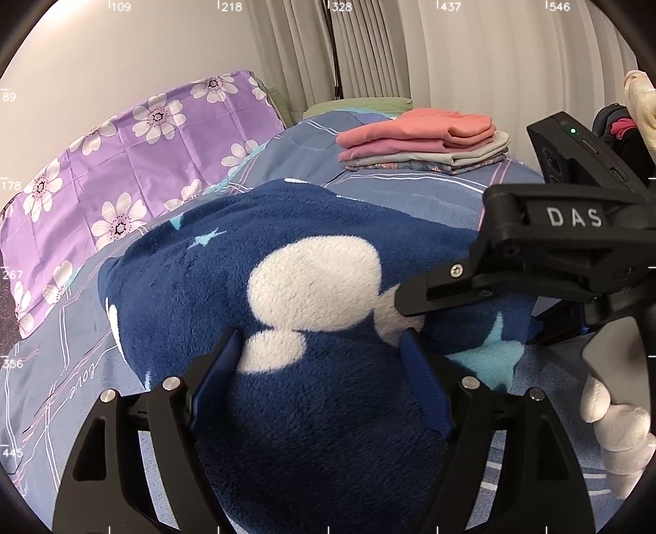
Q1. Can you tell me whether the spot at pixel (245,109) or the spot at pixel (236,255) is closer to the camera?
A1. the spot at pixel (236,255)

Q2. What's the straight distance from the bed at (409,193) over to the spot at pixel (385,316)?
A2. 23.3 cm

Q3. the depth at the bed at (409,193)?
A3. 30.1 cm

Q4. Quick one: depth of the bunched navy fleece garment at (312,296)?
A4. 11.7 cm

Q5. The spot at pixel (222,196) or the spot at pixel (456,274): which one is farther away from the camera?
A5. the spot at pixel (222,196)

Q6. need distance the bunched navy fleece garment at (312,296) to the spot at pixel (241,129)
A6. 112.1 cm

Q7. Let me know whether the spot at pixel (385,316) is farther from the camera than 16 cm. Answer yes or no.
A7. no

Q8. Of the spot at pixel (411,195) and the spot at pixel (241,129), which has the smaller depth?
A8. the spot at pixel (411,195)

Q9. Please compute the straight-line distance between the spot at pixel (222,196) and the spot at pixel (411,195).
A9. 57.1 cm

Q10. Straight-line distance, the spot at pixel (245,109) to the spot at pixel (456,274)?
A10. 124.0 cm

